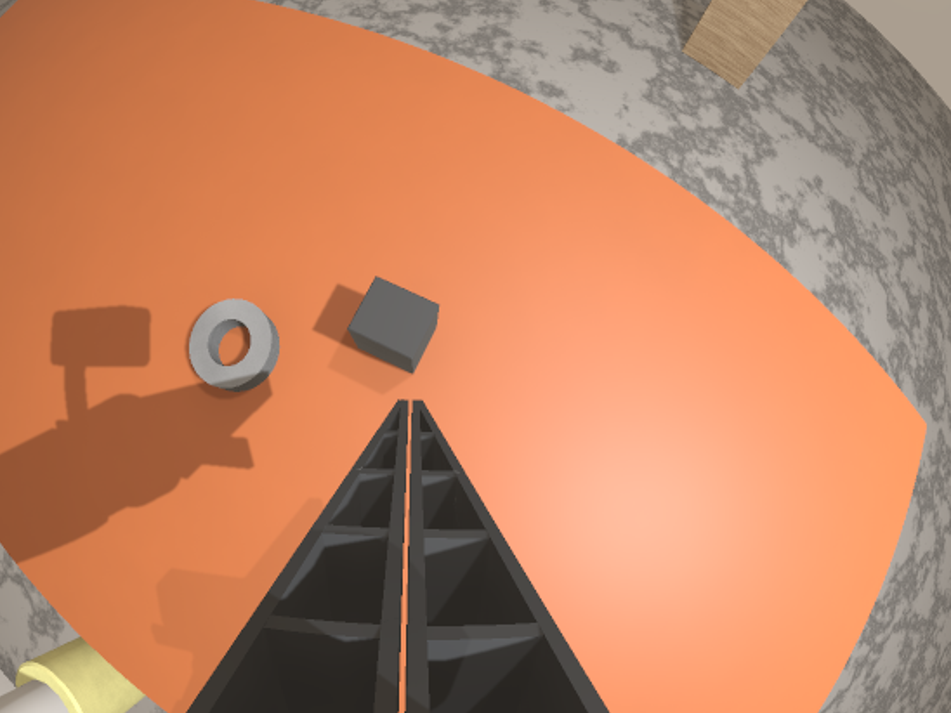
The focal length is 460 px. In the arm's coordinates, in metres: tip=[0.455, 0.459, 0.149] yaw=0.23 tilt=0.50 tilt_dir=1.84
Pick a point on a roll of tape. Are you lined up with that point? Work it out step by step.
Roll of tape: pixel (212, 339)
Going straight down, the gripper lands at: (414, 436)
Error right in the picture ≈ -0.140 m
Error up in the picture ≈ 0.059 m
Picture right, in the arm's axes = (cos(yaw), sin(yaw)) = (cos(0.23), sin(0.23)) = (0.974, 0.228)
Picture up, in the arm's axes = (-sin(yaw), cos(yaw)) = (-0.228, 0.974)
Move = error right · picture right + error up · picture up = -0.140 · (0.974, 0.228) + 0.059 · (-0.228, 0.974) = (-0.150, 0.026) m
Target = tip + move = (0.455, 0.459) + (-0.150, 0.026) = (0.305, 0.485) m
Distance to move = √((-0.150)² + 0.026²) = 0.152 m
Lined up (within 0.02 m)? 0.152 ≥ 0.02, so no
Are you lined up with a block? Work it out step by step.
Block: pixel (394, 325)
Going straight down, the gripper lands at: (414, 436)
Error right in the picture ≈ -0.013 m
Error up in the picture ≈ 0.059 m
Picture right, in the arm's axes = (cos(yaw), sin(yaw)) = (cos(0.23), sin(0.23)) = (0.974, 0.228)
Picture up, in the arm's axes = (-sin(yaw), cos(yaw)) = (-0.228, 0.974)
Move = error right · picture right + error up · picture up = -0.013 · (0.974, 0.228) + 0.059 · (-0.228, 0.974) = (-0.026, 0.055) m
Target = tip + move = (0.455, 0.459) + (-0.026, 0.055) = (0.429, 0.514) m
Distance to move = √((-0.026)² + 0.055²) = 0.061 m
Lined up (within 0.02 m)? 0.061 ≥ 0.02, so no
